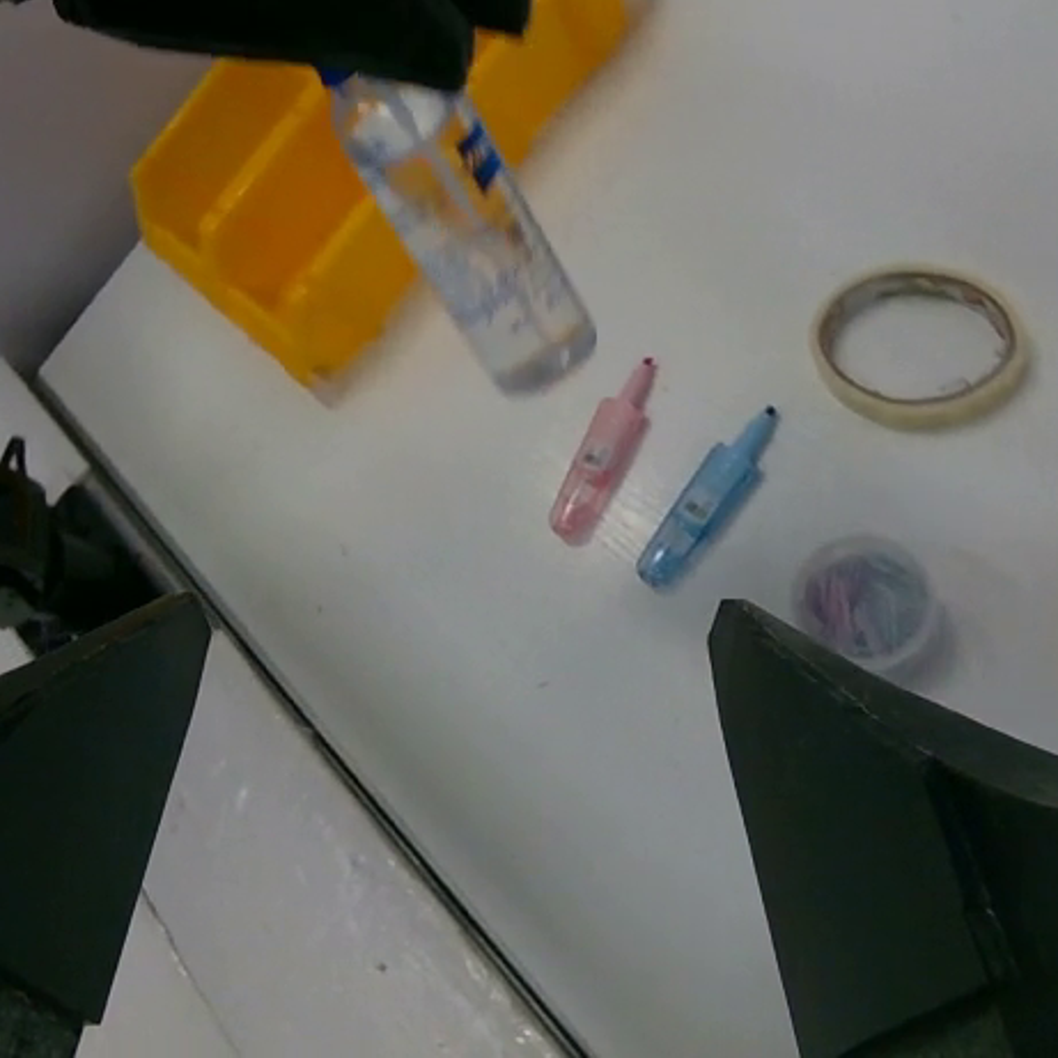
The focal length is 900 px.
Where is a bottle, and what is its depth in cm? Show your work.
Location: (418, 145)
Endpoints: (406, 245), (513, 179)
Span in the image = √((513 - 406)² + (245 - 179)²) = 126 px
True span ≈ 3.1 cm
Depth = focal length · true span / span in the image = 900 · 3.1 / 126 = 22.1 cm
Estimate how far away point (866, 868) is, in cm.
8.7
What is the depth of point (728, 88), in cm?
56.2
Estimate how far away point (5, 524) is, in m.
0.537
